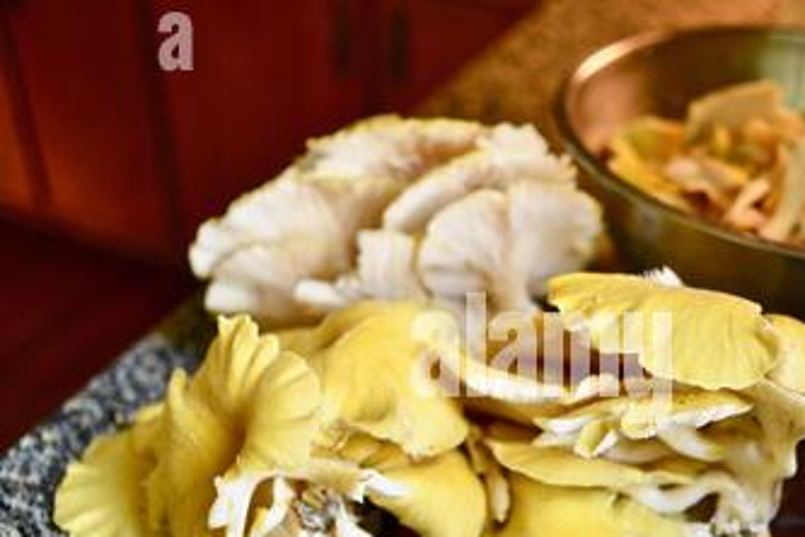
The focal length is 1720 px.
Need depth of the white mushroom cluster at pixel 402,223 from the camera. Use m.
0.680 meters
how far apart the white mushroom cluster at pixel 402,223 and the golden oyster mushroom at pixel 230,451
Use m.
0.129 meters
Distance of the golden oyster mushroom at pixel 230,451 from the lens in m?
0.601 meters
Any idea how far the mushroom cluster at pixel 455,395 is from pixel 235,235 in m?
0.130 meters
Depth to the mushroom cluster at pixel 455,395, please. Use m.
0.619 meters
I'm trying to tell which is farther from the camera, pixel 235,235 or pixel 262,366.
Pixel 235,235
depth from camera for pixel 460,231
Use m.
0.665 meters
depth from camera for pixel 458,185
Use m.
0.681 meters
